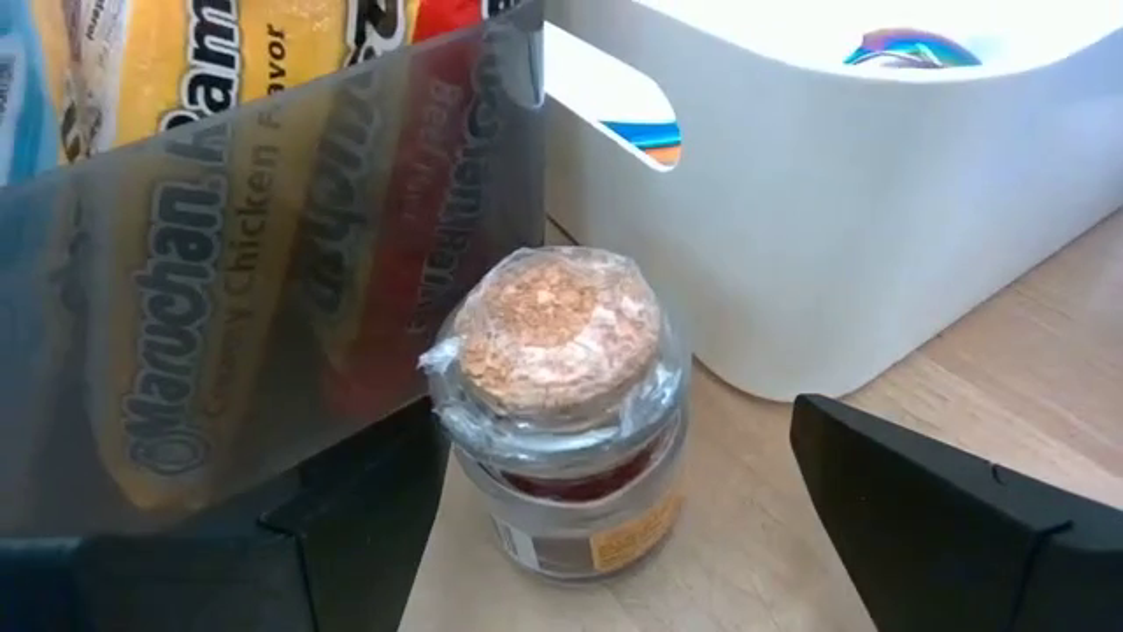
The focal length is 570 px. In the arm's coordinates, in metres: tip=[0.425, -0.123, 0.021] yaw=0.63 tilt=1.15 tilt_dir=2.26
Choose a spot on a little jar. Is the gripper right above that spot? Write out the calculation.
Little jar: pixel (555, 362)
Going straight down, the gripper lands at: (619, 416)
Gap right in the picture ≈ -0.008 m
Gap up in the picture ≈ -0.016 m (as if seen from straight overhead; perspective puts the point's pixel above the landing spot)
Picture right, in the arm's axes = (cos(yaw), sin(yaw)) = (cos(0.63), sin(0.63)) = (0.808, 0.589)
Picture up, in the arm's axes = (-sin(yaw), cos(yaw)) = (-0.589, 0.808)
Move = gap right × picture right + gap up × picture up = -0.008 × (0.808, 0.589) + (-0.016) × (-0.589, 0.808) = (0.003, -0.018) m
New position = tip + move = (0.425, -0.123) + (0.003, -0.018) = (0.428, -0.141) m
Distance to move = √(0.003² + (-0.018)²) = 0.018 m
Lined up (within 0.02 m)? 0.018 < 0.02, so yes
